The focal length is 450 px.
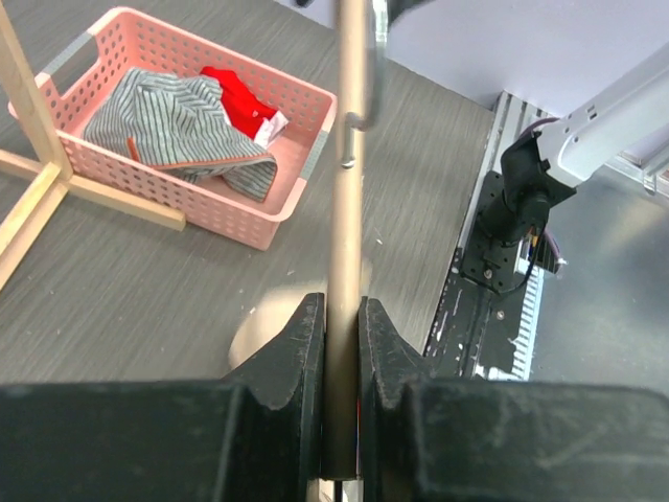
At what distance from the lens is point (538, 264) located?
620 mm

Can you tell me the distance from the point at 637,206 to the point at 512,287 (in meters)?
0.337

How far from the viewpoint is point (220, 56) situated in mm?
564

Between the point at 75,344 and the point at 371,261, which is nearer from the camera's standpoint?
the point at 75,344

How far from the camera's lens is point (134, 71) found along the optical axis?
0.493 m

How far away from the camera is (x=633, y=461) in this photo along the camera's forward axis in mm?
31

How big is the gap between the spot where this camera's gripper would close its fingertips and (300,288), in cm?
37.2

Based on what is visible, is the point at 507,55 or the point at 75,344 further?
the point at 507,55

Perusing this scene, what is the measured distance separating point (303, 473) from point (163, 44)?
2.005 ft

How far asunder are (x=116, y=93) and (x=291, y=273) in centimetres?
26.2

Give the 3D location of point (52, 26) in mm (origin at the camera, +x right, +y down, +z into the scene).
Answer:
(-384, -306, 619)

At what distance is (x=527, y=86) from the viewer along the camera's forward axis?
77.8 cm

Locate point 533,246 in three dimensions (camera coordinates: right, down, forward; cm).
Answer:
(28.3, -0.7, 63.3)

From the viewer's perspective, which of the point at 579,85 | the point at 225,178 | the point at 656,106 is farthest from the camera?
the point at 579,85

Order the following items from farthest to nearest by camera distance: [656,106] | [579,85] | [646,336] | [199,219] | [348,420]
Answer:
[579,85], [646,336], [199,219], [656,106], [348,420]

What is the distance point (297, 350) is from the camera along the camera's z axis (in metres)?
0.096

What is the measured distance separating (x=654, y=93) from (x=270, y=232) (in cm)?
38.7

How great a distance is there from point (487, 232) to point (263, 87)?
35.2 centimetres

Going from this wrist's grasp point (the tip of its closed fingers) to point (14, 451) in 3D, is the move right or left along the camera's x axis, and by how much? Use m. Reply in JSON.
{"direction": "left", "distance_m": 0.023}

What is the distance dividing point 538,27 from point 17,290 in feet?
2.560

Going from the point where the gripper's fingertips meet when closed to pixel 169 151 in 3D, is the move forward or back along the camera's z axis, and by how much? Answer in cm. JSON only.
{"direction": "forward", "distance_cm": 29.3}

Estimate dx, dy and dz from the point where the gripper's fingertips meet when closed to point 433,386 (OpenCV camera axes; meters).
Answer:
(0.008, -0.007, -0.110)

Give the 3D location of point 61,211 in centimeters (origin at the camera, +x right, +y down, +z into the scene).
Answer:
(-29.6, -4.2, 49.2)

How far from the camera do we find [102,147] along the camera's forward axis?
1.547 ft

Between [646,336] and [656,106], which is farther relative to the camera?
[646,336]

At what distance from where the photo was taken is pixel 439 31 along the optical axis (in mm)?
760

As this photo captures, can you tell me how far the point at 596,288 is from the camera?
62.8cm
